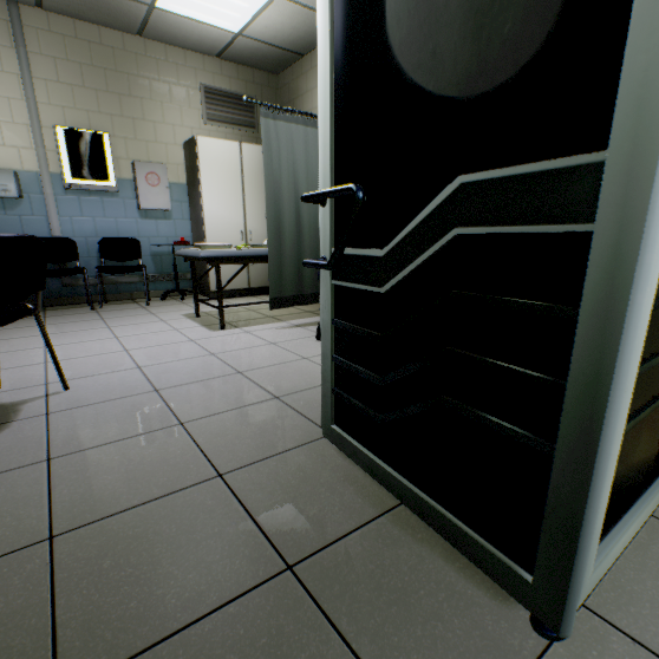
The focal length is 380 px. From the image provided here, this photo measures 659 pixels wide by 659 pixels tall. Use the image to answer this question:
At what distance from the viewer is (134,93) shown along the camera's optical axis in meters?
5.05

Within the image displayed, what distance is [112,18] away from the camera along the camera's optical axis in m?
4.57

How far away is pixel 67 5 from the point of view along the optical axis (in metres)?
4.32

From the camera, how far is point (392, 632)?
2.62 feet

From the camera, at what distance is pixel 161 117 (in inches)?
208

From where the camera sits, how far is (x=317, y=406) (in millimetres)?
1924

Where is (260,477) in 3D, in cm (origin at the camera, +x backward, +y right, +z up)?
(-135, -25, -54)

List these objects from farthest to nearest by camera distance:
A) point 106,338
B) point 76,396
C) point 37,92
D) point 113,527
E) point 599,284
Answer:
1. point 37,92
2. point 106,338
3. point 76,396
4. point 113,527
5. point 599,284

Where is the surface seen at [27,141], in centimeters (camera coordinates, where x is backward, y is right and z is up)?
(-452, -350, 217)

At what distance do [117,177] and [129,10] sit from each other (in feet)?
5.91

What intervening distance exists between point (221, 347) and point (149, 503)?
6.08 feet

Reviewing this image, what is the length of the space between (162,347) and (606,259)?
2988mm

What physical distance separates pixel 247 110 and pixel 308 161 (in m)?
3.13

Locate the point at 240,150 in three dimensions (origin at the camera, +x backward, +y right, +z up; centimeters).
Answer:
(-538, -124, 246)

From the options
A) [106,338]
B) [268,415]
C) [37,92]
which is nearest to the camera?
[268,415]

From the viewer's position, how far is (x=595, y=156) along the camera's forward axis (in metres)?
0.63

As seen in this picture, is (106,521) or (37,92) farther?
(37,92)

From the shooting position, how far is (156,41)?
5098mm

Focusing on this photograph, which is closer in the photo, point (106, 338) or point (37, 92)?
point (106, 338)

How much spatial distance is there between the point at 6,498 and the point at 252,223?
16.0 feet

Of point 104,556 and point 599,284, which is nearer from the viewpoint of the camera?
point 599,284

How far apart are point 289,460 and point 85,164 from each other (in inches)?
200

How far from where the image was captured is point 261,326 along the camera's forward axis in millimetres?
3728
